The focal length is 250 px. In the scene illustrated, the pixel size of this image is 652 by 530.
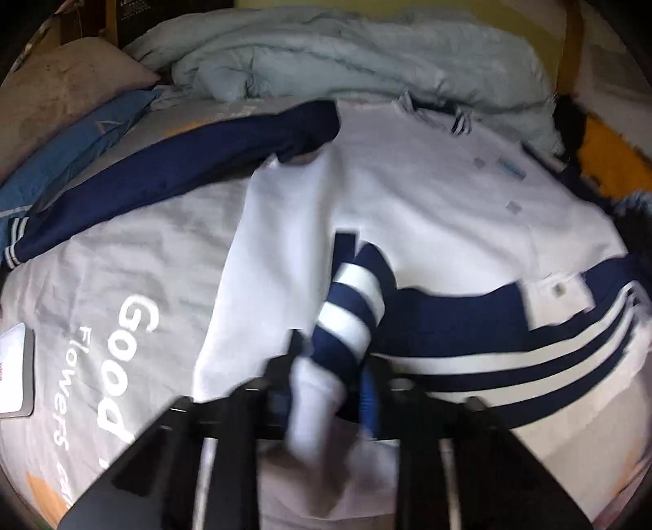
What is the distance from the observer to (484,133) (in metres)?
0.406

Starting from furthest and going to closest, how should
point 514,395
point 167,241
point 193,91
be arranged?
1. point 193,91
2. point 167,241
3. point 514,395

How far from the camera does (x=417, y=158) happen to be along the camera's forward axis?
28.1 cm

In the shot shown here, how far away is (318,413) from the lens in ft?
0.273

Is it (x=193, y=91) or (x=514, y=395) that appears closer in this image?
(x=514, y=395)

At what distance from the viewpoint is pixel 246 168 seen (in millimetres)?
237

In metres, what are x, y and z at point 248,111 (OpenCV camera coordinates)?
(-0.147, -0.313, 0.397)

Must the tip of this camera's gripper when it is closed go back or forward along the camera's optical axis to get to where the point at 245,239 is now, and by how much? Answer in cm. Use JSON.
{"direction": "forward", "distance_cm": 3.5}

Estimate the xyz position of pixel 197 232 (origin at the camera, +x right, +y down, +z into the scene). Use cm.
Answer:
(-10.1, -3.2, 18.0)

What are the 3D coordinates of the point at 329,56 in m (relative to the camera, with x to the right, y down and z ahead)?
(0.011, -0.459, 0.387)

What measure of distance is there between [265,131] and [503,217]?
11.02 inches

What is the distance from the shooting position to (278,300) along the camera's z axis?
142 mm

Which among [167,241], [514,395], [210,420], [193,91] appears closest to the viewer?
[210,420]

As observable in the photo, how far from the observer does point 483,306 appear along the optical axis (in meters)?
0.139

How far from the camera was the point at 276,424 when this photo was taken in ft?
0.230

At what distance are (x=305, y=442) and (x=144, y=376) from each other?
0.340ft

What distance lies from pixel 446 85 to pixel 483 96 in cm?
10.7

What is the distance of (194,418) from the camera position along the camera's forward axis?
0.066m

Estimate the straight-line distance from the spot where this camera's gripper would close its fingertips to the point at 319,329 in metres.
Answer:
0.030

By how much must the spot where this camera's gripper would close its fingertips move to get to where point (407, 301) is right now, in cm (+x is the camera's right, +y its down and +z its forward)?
(5.0, -1.7, 1.4)

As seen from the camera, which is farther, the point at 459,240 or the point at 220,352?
the point at 459,240

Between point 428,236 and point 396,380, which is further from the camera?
point 428,236

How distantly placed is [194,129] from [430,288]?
0.368 metres

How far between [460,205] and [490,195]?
0.216 feet

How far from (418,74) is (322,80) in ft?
0.718

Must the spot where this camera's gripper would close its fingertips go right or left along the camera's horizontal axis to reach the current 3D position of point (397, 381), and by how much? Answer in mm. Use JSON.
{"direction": "right", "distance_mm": 27}

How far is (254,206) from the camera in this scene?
18.9 cm
